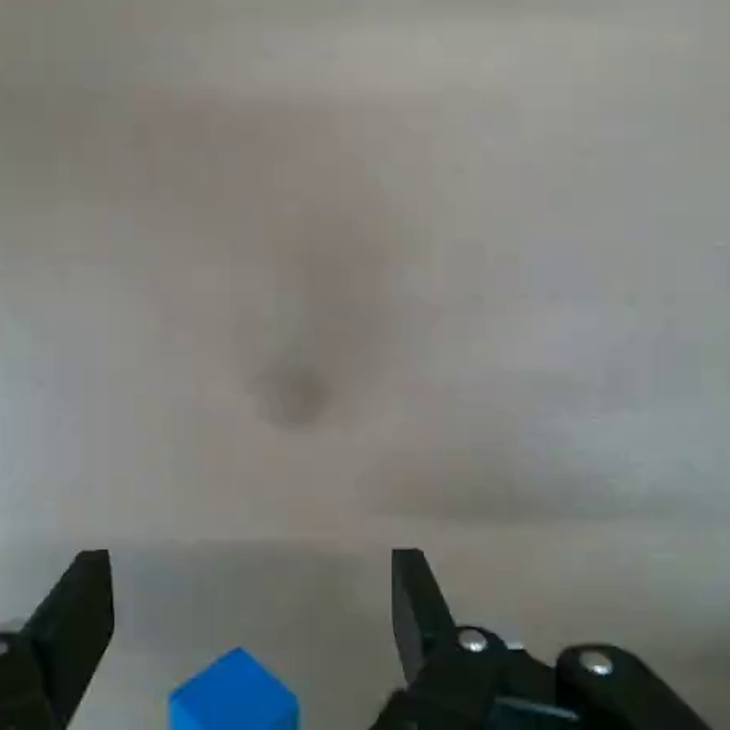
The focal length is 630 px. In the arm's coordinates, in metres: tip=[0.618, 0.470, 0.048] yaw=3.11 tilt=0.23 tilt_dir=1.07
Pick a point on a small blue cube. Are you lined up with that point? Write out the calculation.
Small blue cube: at (232, 696)
Spot straight below the gripper: (277, 481)
Gap right in the image ≈ 0.000 m
Gap up in the image ≈ -0.007 m
Image right, in the arm's axes = (cos(yaw), sin(yaw)) = (cos(3.11), sin(3.11)) = (-1.000, 0.032)
Image up, in the arm's axes = (-sin(yaw), cos(yaw)) = (-0.032, -1.000)
Move = gap right × image right + gap up × image up = 0.000 × (-1.000, 0.032) + (-0.007) × (-0.032, -1.000) = (0.000, 0.007) m
Goal = tip + move = (0.618, 0.470) + (0.000, 0.007) = (0.618, 0.477) m
Distance to move = √(0.000² + 0.007²) = 0.007 m
Lined up (within 0.02 m)? 0.007 < 0.02, so yes
